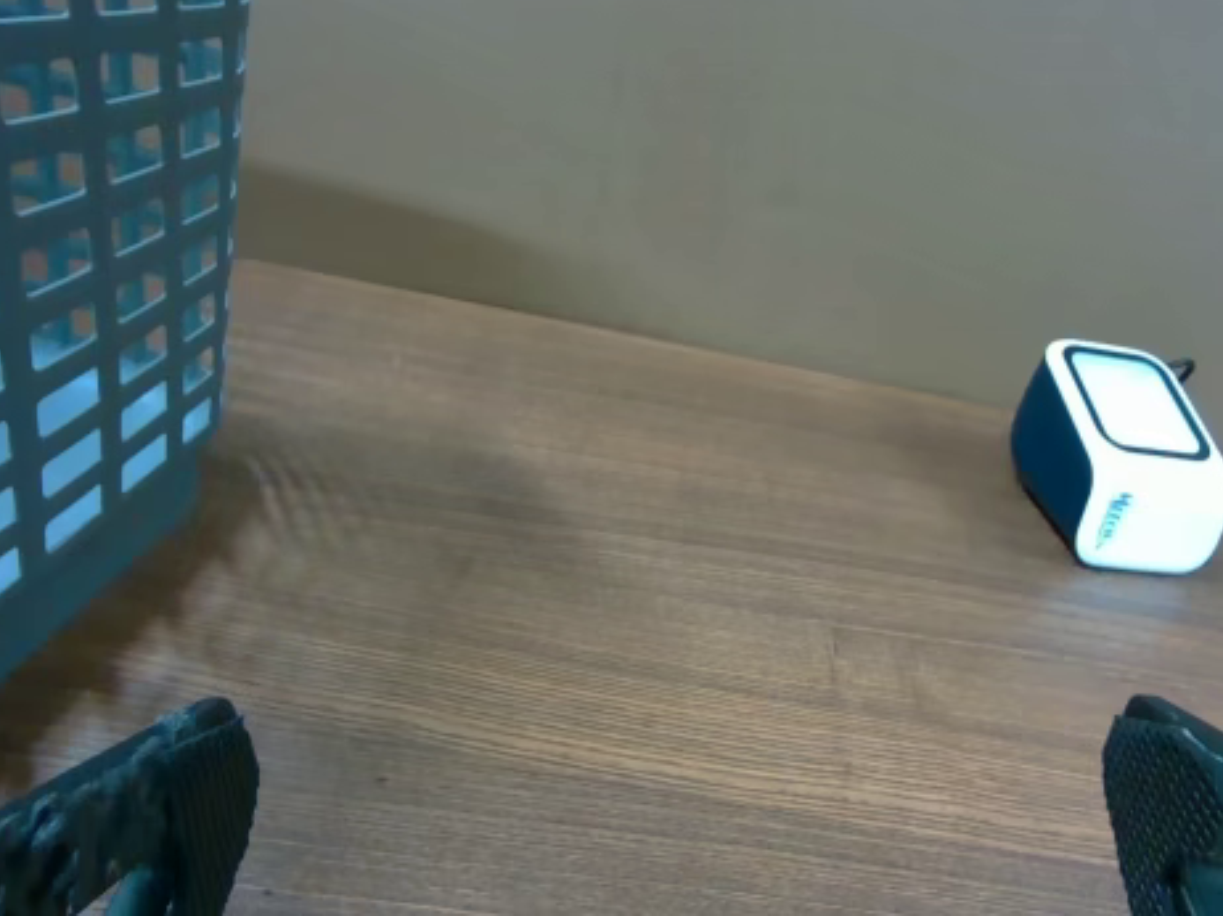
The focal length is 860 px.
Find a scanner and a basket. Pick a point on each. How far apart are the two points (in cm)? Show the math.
Scanner: pixel (1126, 459), depth ≈ 45.7 cm
Basket: pixel (22, 281), depth ≈ 22.4 cm
Gap across the image ≈ 41.3 cm
Depth gap = 45.7 − 22.4 = 23.3 cm
Total distance = √(gap across the image² + depth gap²) = √(41.3² + 23.3²) = 47.4 cm
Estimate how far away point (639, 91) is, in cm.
54.9
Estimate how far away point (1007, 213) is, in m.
0.575
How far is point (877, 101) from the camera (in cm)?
54.3
